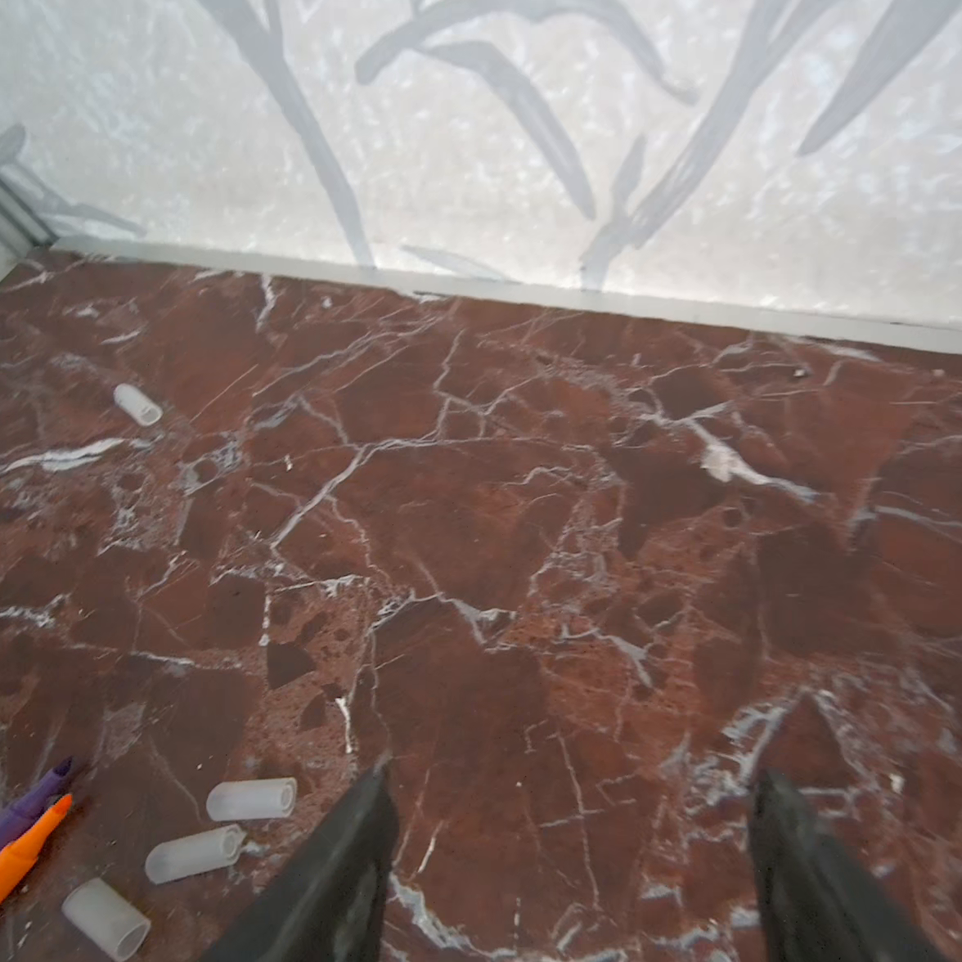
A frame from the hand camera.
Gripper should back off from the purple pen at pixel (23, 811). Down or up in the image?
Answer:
Up.
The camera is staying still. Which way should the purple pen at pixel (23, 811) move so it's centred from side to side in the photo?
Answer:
Right.
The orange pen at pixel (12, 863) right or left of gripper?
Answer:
Left.
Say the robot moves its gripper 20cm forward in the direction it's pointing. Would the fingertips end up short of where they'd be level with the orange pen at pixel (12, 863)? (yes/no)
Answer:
No.
